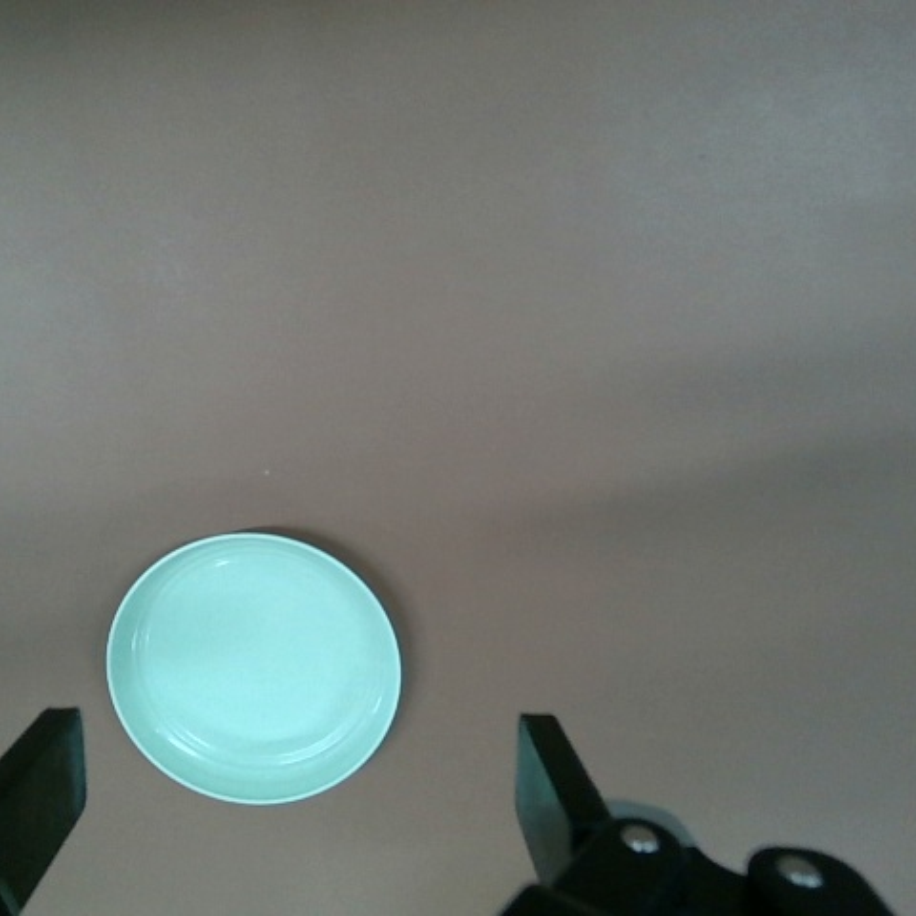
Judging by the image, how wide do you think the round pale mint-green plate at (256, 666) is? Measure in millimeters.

198 mm.

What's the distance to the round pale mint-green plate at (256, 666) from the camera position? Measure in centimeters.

51.3 cm.

